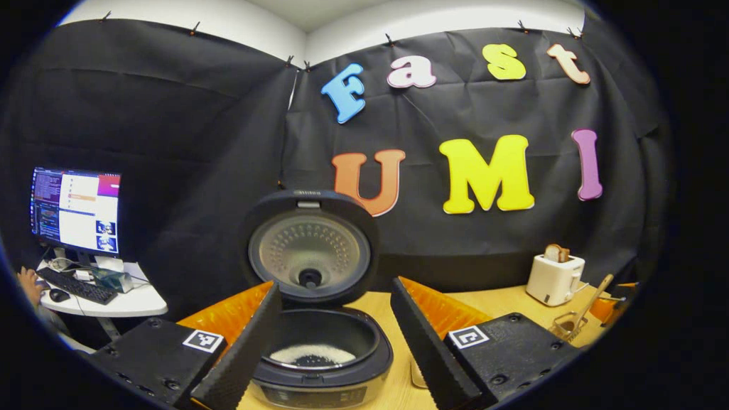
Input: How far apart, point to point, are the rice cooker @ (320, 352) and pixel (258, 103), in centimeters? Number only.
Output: 106.5
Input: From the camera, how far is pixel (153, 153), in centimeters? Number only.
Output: 50.1
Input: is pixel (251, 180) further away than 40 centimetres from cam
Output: Yes
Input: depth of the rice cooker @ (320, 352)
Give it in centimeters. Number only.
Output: 33.4
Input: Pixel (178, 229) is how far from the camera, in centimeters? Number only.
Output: 61.0
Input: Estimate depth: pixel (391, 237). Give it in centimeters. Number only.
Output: 81.9
